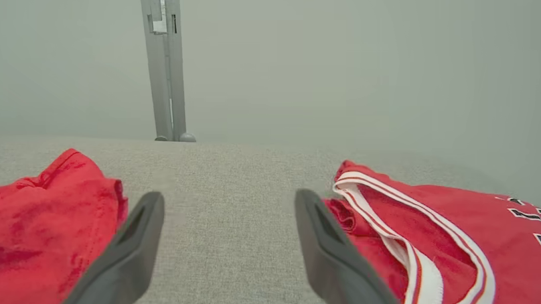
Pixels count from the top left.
Operator: How far is pixel x=229, y=254 from where the picture was taken?
Robot: ~25.8 centimeters
Operator: i need the depth for pixel x=453, y=114
Robot: ~73.1 centimeters
Operator: Okay, pixel x=26, y=25 versus pixel x=29, y=262: which one's closer to the camera?
Robot: Pixel x=29, y=262
Operator: distance from camera to pixel x=449, y=225?
Robot: ~28.7 centimeters
Operator: How far is pixel x=278, y=242 from where the picture was taken?
Robot: ~27.8 centimeters
Operator: What depth would a depth sensor at the camera report for pixel x=117, y=211?
Robot: ~23.0 centimeters
